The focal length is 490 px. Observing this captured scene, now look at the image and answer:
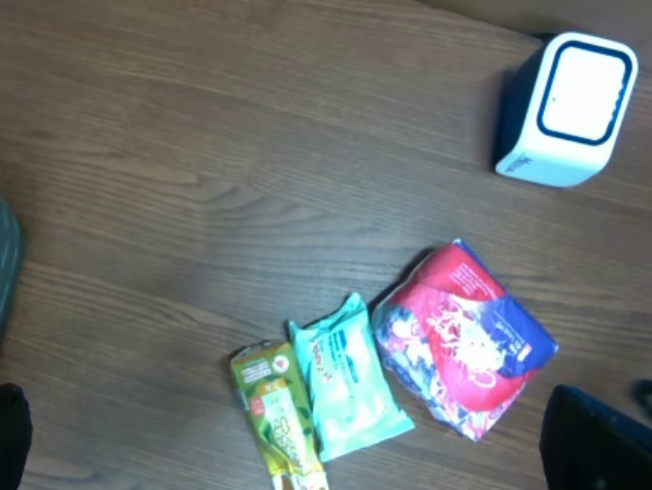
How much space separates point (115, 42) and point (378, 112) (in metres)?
0.28

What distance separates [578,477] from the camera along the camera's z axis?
0.08 metres

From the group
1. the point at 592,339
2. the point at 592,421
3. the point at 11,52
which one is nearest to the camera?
the point at 592,421

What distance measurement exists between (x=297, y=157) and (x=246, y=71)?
10.4 centimetres

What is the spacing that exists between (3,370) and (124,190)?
196 millimetres

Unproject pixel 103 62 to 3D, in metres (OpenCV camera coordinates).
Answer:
(-0.224, -0.183, 0.469)

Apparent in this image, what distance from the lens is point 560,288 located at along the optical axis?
0.52 m

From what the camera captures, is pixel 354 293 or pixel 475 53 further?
pixel 475 53

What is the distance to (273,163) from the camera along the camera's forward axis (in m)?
0.48

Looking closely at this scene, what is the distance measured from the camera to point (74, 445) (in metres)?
0.41

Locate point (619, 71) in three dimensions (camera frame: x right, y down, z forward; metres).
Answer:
(0.264, -0.157, 0.465)

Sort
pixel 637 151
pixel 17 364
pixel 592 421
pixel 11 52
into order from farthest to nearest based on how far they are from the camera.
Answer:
pixel 637 151 > pixel 11 52 > pixel 17 364 > pixel 592 421

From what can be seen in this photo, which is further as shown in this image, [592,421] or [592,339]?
[592,339]

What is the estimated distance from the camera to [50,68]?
458 millimetres

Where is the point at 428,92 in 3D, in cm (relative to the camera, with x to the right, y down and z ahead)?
(10.6, -16.0, 52.5)

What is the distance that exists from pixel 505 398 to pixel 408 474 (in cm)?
11.6

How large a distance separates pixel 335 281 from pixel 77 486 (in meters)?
0.30

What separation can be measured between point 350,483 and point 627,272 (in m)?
0.35

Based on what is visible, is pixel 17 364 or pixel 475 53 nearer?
pixel 17 364

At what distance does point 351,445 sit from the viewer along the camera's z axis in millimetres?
436

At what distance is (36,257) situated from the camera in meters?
0.43

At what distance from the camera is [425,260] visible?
467mm

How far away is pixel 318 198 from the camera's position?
0.49 meters
